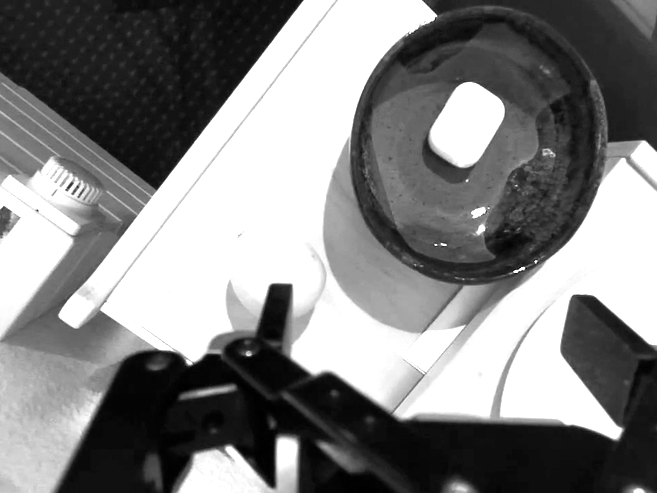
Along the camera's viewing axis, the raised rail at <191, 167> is 39.5 cm out.
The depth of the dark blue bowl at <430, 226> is 39.2 cm.
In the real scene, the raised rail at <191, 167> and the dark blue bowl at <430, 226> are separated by 19.2 cm, point to point.
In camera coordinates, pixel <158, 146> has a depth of 104.5 cm.
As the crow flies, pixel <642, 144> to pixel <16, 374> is 58.1 cm.
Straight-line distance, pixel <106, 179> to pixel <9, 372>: 33.3 cm.
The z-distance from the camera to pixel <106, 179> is 73.8 cm.
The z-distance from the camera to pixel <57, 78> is 100.9 cm.
